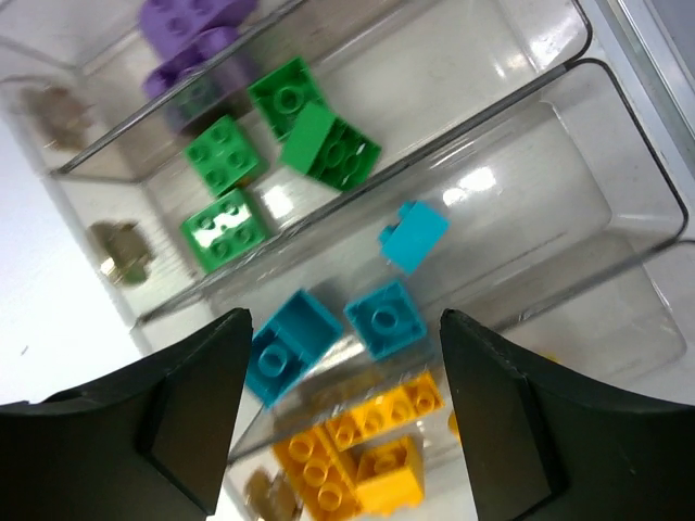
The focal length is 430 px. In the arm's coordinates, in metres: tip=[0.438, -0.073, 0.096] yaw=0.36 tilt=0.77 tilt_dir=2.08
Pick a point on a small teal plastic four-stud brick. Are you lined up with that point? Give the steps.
Small teal plastic four-stud brick: at (302, 330)
Going straight down, the gripper lands at: (370, 279)
Gap right in the image ≈ -0.030 m
Gap up in the image ≈ -0.020 m
Image right, in the arm's axes = (cos(yaw), sin(yaw)) = (cos(0.36), sin(0.36)) = (0.936, 0.352)
Image up, in the arm's axes = (-sin(yaw), cos(yaw)) = (-0.352, 0.936)
Move = gap right · image right + gap up · image up = -0.030 · (0.936, 0.352) + (-0.020) · (-0.352, 0.936) = (-0.021, -0.029) m
Goal = tip + move = (0.438, -0.073) + (-0.021, -0.029) = (0.417, -0.102) m
Distance to move = √((-0.021)² + (-0.029)²) = 0.036 m
Lined up (within 0.02 m)? 0.036 ≥ 0.02, so no
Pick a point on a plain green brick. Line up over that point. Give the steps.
Plain green brick: at (220, 154)
Going straight down, the gripper lands at: (370, 279)
Gap right in the image ≈ -0.075 m
Gap up in the image ≈ 0.069 m
Image right, in the arm's axes = (cos(yaw), sin(yaw)) = (cos(0.36), sin(0.36)) = (0.936, 0.352)
Image up, in the arm's axes = (-sin(yaw), cos(yaw)) = (-0.352, 0.936)
Move = gap right · image right + gap up · image up = -0.075 · (0.936, 0.352) + 0.069 · (-0.352, 0.936) = (-0.094, 0.038) m
Goal = tip + move = (0.438, -0.073) + (-0.094, 0.038) = (0.344, -0.035) m
Distance to move = √((-0.094)² + 0.038²) = 0.101 m
Lined up before moving (within 0.02 m)? 0.101 ≥ 0.02, so no
